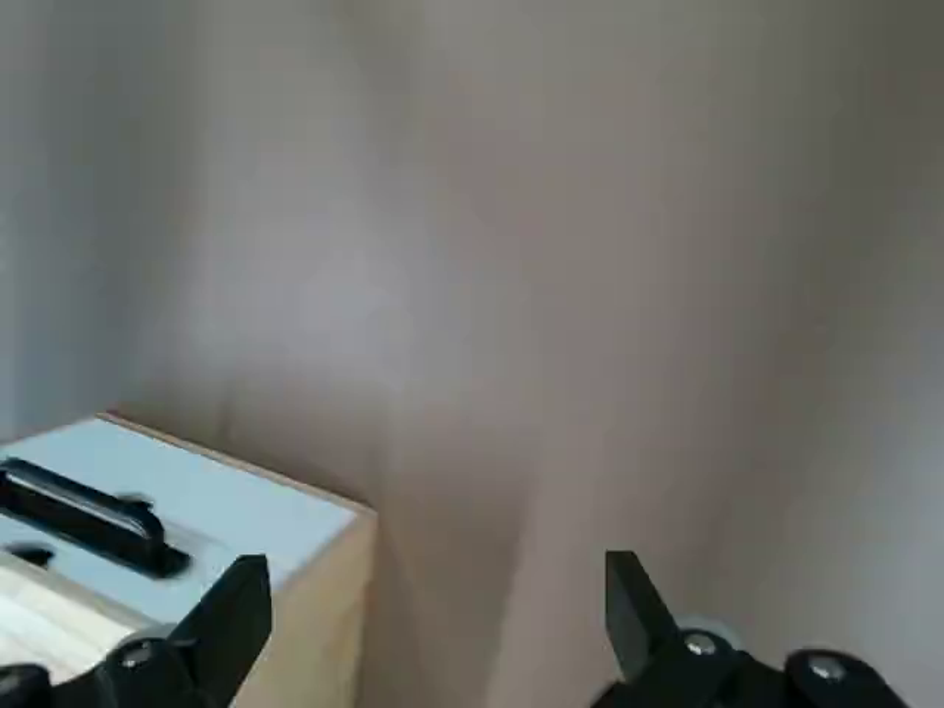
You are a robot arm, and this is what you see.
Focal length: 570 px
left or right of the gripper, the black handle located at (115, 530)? left
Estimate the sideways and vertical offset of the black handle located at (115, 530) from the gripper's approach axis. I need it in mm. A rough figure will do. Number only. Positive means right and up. -254, -102
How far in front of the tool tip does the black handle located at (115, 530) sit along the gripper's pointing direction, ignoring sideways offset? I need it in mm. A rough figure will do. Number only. 247
